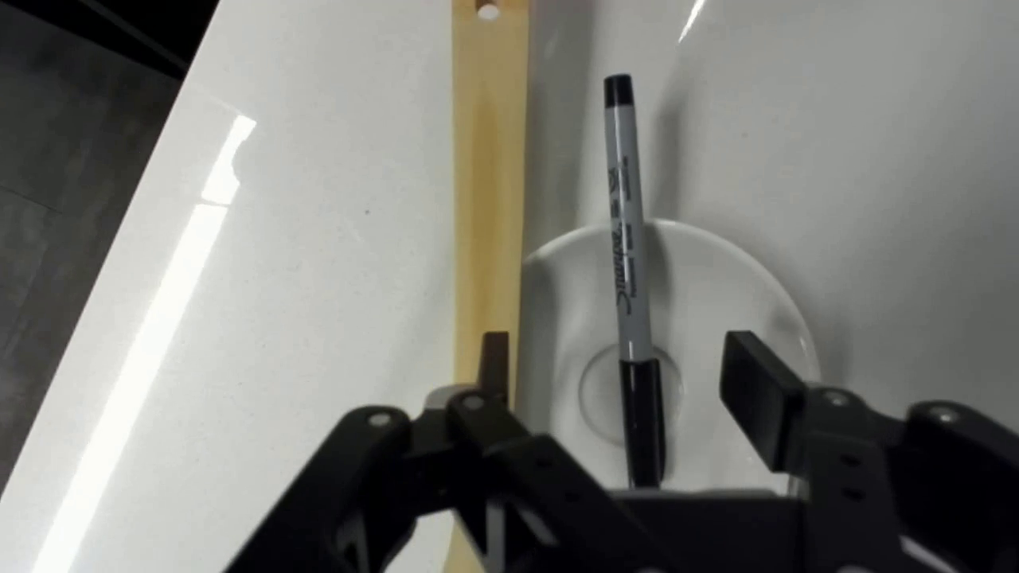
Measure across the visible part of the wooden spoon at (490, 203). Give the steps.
Actual size ≈ 2.1 cm
Edge pixels: (454, 203), (523, 203)
Size in pixels = 523 - 454 = 69 px
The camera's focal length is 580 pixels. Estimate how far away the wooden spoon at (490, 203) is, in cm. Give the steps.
Distance = focal length * actual size / size in pixels = 580 * 2.1 / 69 = 17.7 cm
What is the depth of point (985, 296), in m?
0.20
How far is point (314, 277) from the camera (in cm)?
20.9
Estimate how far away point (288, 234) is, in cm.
20.9
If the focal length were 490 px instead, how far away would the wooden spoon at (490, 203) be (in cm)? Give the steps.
Distance = focal length * actual size / size in pixels = 490 * 2.1 / 69 = 14.9 cm
